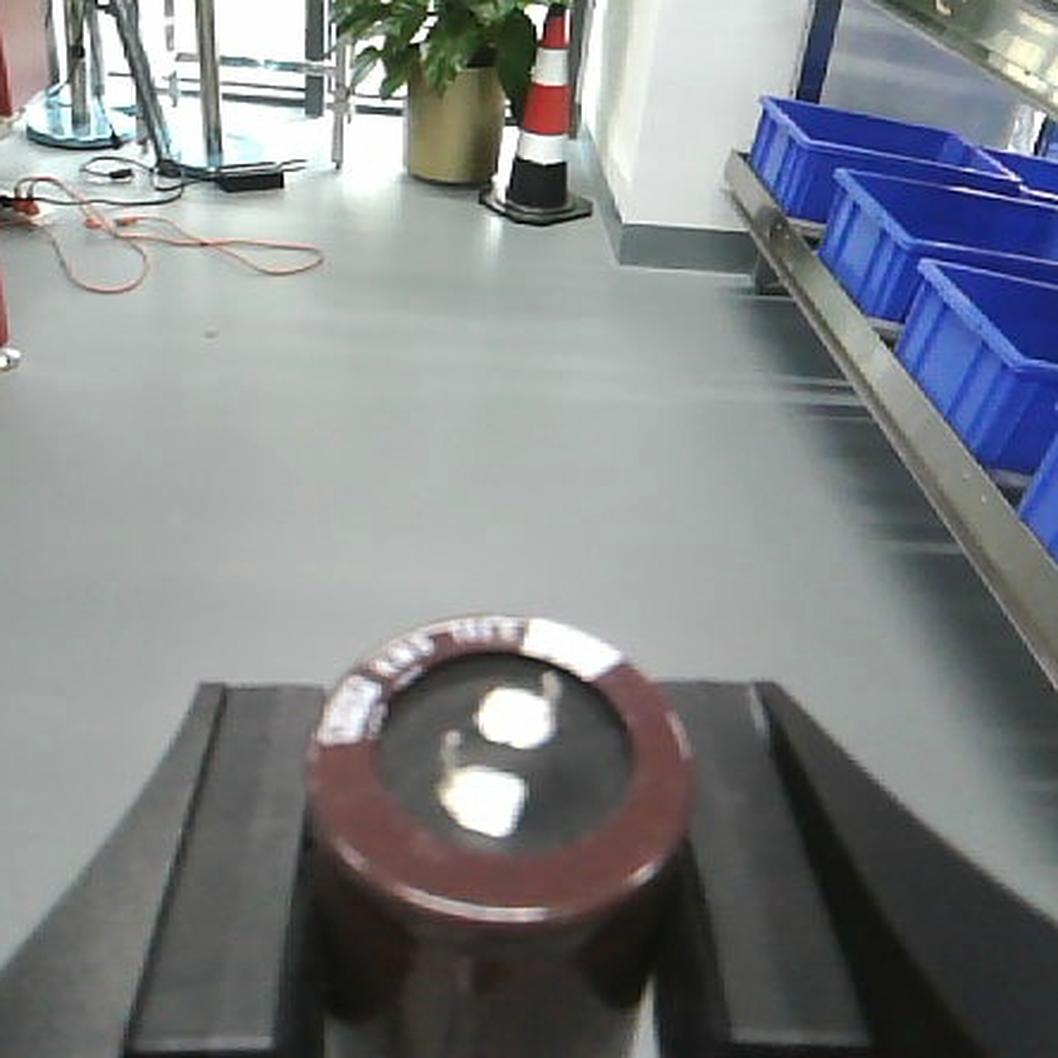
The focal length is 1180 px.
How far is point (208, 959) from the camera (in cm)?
8.4
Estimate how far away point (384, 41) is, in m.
3.236
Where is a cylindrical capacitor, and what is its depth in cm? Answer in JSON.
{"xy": [499, 778], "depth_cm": 9.4}
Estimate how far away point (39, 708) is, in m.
1.547
